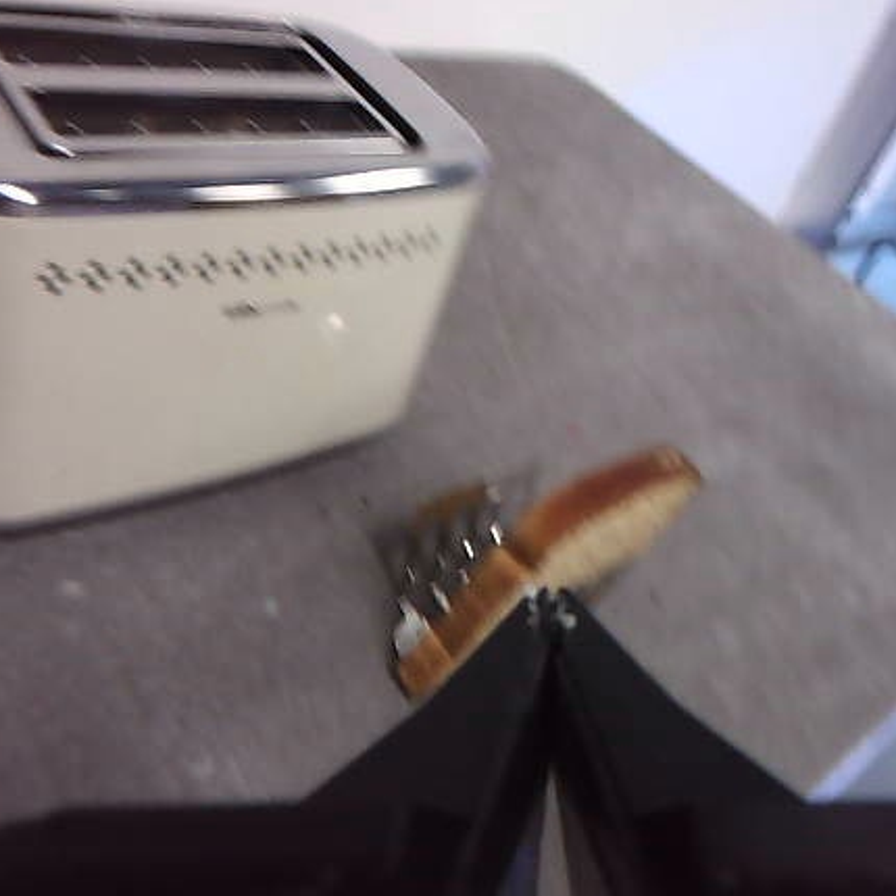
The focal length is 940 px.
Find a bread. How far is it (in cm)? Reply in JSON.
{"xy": [586, 534], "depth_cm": 35.2}
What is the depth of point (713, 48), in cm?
136.5
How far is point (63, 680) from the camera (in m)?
0.372
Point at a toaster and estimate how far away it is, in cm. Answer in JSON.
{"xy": [161, 328], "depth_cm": 36.3}
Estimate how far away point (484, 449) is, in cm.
56.2
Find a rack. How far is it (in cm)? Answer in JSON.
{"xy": [440, 565], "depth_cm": 48.2}
